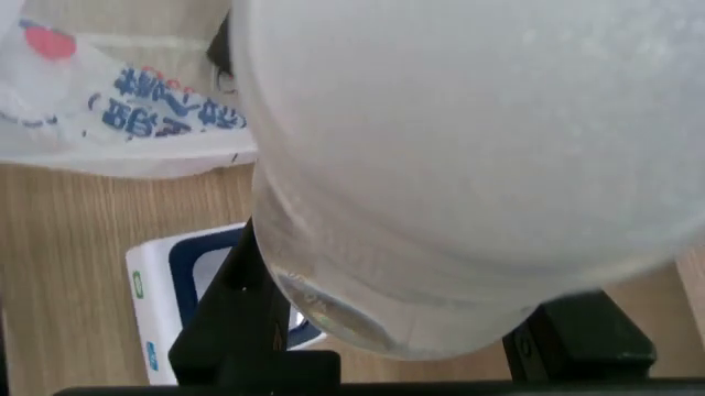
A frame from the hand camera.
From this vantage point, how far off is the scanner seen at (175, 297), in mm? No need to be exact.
220mm.
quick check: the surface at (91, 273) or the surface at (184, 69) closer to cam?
The surface at (91, 273).
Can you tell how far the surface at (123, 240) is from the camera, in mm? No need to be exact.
258mm.
